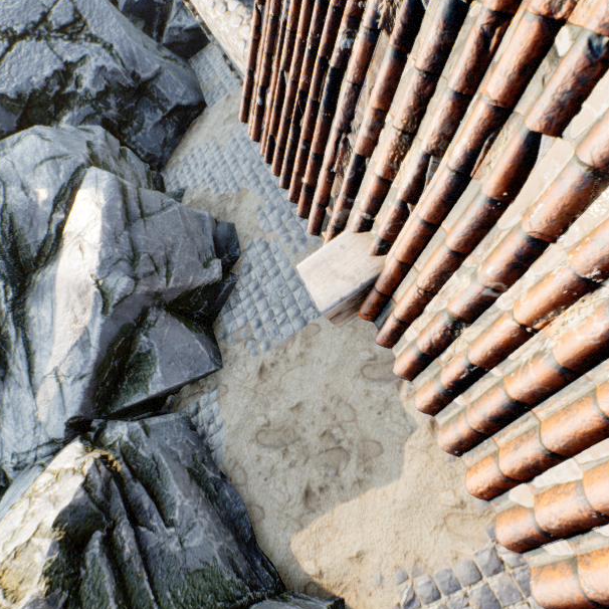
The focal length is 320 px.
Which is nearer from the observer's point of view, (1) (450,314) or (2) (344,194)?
(1) (450,314)

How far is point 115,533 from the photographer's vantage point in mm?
3947

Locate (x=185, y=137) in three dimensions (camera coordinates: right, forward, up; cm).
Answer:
(-357, 967, 503)

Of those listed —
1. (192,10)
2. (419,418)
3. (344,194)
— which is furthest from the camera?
(192,10)

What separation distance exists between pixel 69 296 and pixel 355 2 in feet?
18.7

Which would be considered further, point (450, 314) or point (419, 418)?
point (419, 418)

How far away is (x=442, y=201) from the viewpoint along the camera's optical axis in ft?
4.10

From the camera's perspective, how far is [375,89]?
149 cm

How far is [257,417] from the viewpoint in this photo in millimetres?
5287

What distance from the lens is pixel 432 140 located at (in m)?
1.27

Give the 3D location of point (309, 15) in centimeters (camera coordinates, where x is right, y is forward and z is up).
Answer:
(3, 188, 171)

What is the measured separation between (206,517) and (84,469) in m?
1.72

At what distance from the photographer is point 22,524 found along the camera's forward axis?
159 inches

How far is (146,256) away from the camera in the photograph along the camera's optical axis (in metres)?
5.44

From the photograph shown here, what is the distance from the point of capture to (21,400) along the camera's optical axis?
5551mm

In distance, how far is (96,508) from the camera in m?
4.06

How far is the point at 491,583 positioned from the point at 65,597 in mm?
4369

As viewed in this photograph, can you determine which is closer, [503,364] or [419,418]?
[503,364]

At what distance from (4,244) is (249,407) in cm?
552

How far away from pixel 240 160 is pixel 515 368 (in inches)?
323

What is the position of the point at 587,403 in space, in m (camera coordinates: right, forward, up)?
(0.82, 0.92, -0.29)

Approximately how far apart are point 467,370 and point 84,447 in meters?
5.77

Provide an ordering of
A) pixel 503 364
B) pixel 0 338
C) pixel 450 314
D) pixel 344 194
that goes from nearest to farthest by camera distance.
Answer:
1. pixel 503 364
2. pixel 450 314
3. pixel 344 194
4. pixel 0 338
